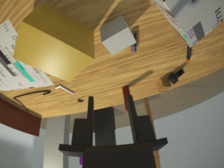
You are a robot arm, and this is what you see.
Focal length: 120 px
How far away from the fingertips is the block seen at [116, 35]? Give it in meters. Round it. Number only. 0.08
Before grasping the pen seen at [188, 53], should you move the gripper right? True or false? True
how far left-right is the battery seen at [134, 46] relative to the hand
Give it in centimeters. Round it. 5 right
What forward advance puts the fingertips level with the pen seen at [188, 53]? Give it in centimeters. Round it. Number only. 11
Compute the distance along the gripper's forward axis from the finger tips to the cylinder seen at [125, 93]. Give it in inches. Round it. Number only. 5
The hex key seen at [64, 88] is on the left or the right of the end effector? left
